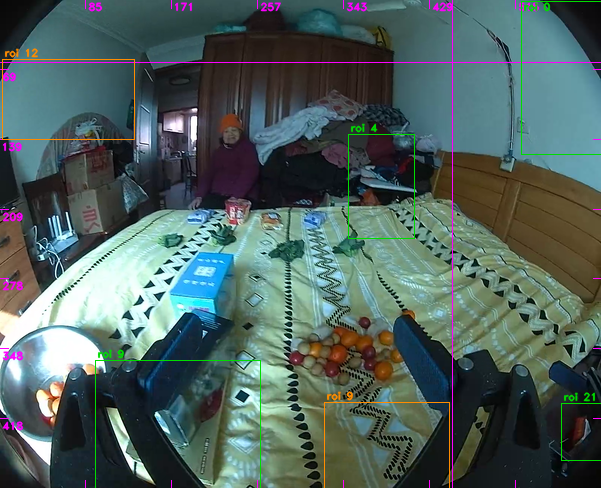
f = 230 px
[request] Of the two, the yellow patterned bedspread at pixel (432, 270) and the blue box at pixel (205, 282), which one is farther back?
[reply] Comparing how far the yellow patterned bedspread at pixel (432, 270) and the blue box at pixel (205, 282) are from the camera, the farther is the yellow patterned bedspread.
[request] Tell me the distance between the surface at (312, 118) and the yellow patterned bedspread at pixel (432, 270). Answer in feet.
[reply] In the real scene, the surface at (312, 118) and the yellow patterned bedspread at pixel (432, 270) are separated by 4.4 ft, point to point.
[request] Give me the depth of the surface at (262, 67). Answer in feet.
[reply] Looking through the camera, the surface at (262, 67) is about 5.3 ft away.
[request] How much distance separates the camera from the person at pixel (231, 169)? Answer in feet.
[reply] The distance between the lens and the person at pixel (231, 169) is 5.2 ft.
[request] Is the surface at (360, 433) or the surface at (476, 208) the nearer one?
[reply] From the camera's viewpoint, the closer of the surface at (360, 433) and the surface at (476, 208) is the surface at (360, 433).
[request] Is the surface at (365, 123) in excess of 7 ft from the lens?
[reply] No
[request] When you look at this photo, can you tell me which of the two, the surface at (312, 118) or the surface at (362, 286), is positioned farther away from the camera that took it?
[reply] Of the surface at (312, 118) and the surface at (362, 286), the one farther from the camera is the surface at (312, 118).
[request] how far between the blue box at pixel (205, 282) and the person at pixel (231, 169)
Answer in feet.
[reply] The person at pixel (231, 169) lies at a distance from the blue box at pixel (205, 282) of about 4.7 ft.
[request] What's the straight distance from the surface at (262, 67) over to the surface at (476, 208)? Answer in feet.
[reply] The segment joining the surface at (262, 67) and the surface at (476, 208) has a length of 6.8 ft.
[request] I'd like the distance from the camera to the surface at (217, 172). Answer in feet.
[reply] The range from the camera to the surface at (217, 172) is 5.4 ft.
